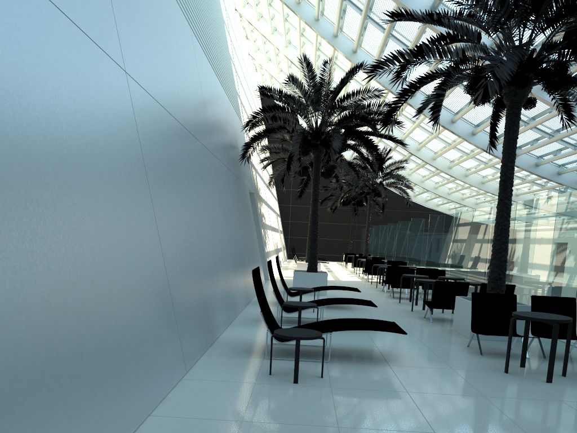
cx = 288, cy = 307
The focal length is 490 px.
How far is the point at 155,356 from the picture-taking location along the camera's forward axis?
463 centimetres

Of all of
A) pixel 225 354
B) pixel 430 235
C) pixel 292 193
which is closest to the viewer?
pixel 225 354

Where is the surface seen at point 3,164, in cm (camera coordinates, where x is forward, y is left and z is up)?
(269, 156, 78)

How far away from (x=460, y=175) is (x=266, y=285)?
14.9 meters

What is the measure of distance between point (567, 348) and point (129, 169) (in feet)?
18.4

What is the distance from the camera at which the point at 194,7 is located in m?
10.8

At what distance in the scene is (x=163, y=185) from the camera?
5899mm

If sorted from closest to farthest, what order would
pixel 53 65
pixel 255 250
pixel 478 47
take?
1. pixel 53 65
2. pixel 478 47
3. pixel 255 250

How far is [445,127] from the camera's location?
1967 cm

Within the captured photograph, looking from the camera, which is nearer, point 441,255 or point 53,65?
point 53,65

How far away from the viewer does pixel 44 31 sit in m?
3.45

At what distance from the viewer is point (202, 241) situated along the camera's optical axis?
761 cm

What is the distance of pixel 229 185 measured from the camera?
11805 millimetres

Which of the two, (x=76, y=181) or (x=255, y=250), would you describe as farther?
(x=255, y=250)

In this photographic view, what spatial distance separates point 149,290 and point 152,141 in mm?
2017

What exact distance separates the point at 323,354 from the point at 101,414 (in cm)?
282

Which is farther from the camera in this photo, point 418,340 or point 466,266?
point 466,266

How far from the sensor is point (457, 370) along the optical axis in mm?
6346

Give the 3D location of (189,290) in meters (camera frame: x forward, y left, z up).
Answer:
(6.31, 1.27, 0.23)

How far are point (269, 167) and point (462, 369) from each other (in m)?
29.9

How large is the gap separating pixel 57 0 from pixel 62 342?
268 cm

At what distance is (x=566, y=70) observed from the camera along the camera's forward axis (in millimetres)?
7836

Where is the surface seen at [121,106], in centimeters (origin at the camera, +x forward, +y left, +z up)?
(484, 164, 199)
